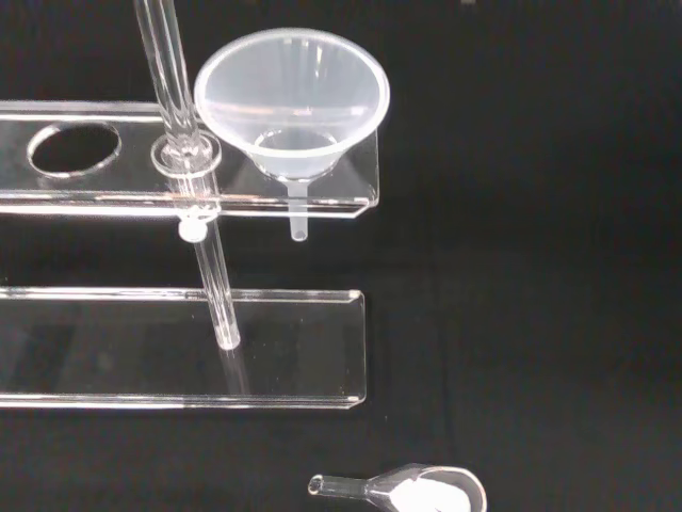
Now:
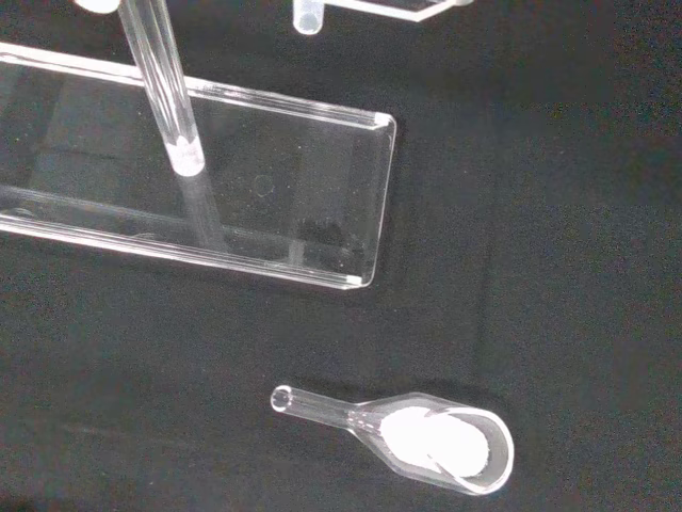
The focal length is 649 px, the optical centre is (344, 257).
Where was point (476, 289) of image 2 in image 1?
[440, 393]
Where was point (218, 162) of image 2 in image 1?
[249, 337]
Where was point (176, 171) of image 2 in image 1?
[221, 347]
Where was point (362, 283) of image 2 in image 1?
[359, 399]
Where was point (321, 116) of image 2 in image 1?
[313, 299]
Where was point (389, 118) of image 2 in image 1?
[359, 293]
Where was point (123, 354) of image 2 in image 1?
[198, 476]
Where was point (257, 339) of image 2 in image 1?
[291, 451]
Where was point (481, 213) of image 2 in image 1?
[433, 343]
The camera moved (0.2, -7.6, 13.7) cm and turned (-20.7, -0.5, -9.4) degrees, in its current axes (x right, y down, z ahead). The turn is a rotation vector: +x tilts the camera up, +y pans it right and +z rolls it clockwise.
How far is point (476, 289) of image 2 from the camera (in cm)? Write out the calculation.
Match in image 1: (440, 393)
Lens distortion: small
With the camera's turn undone = (440, 393) rotated by (20.7, 0.5, 9.4) degrees = (440, 171)
Disparity in y = 171 - 289 = -118 px
Pixels from centre = 171 - 257 = -86 px
Depth = (focal length * move down - pixels from centre * move ahead) / disparity = (649 * (-7.6) - (-86) * 13.7) / (-118) = (-4932.4 - (-1178.2)) / (-118) = -3754.2 / (-118) = 31.8 cm
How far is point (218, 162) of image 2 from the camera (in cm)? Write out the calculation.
Match in image 1: (249, 337)
Lens distortion: small
With the camera's turn undone = (249, 337) rotated by (20.7, 0.5, 9.4) degrees = (260, 83)
Disparity in y = 83 - 162 = -79 px
Pixels from centre = 83 - 257 = -174 px
Depth = (focal length * move down - pixels from centre * move ahead) / disparity = (649 * (-7.6) - (-174) * 13.7) / (-79) = (-4932.4 - (-2383.8)) / (-79) = -2548.6 / (-79) = 32.3 cm
